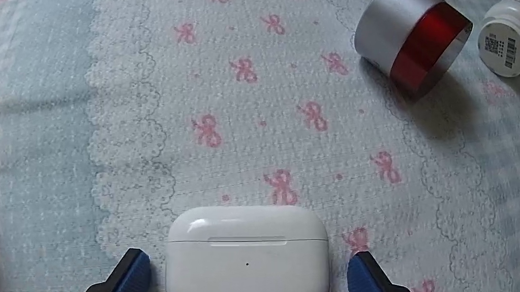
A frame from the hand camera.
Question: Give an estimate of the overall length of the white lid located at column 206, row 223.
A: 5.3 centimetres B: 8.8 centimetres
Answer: A

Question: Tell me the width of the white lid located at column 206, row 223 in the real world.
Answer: 1.2 centimetres

